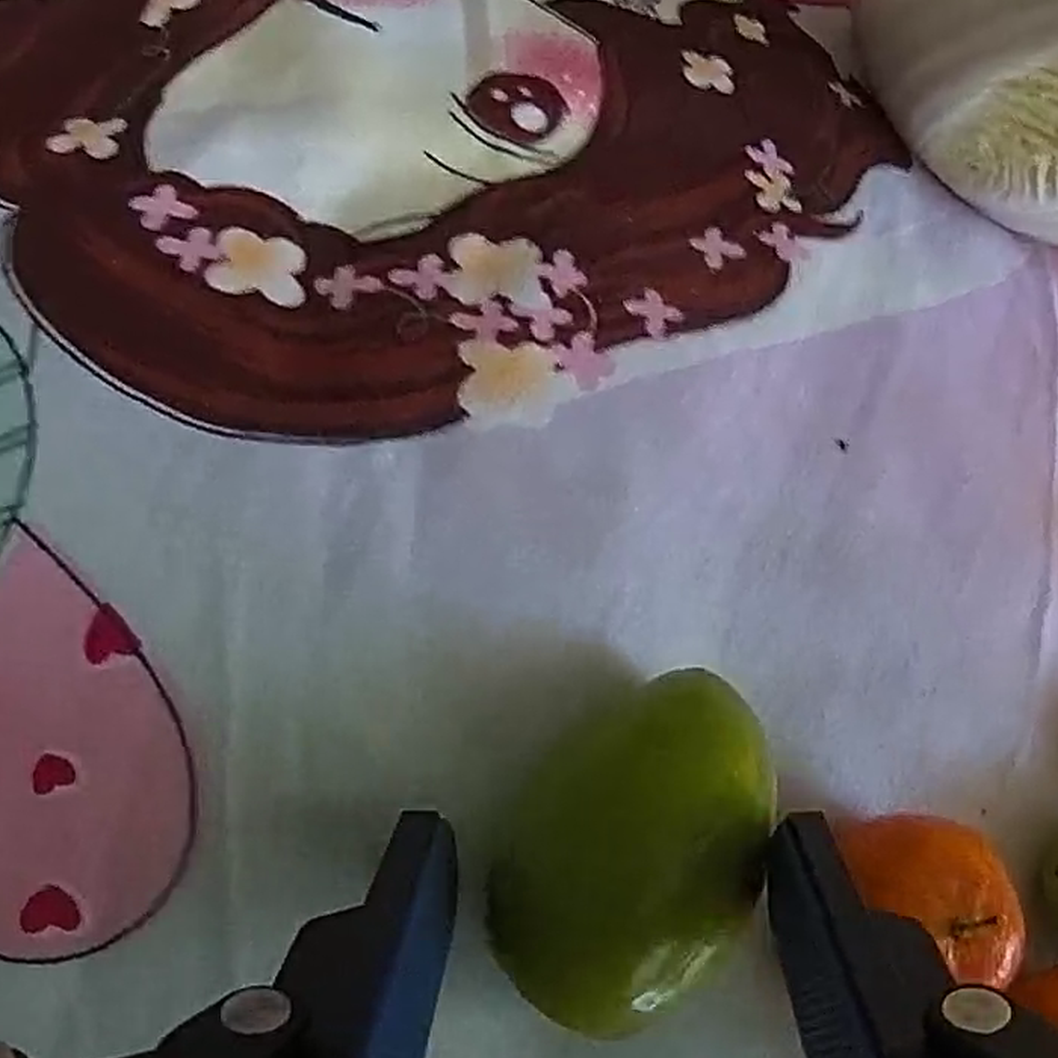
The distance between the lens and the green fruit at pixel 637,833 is 0.110m.
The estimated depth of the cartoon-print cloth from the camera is 0.134m.
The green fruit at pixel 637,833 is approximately 0.034m in width.
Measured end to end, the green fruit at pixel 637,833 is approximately 0.048m.
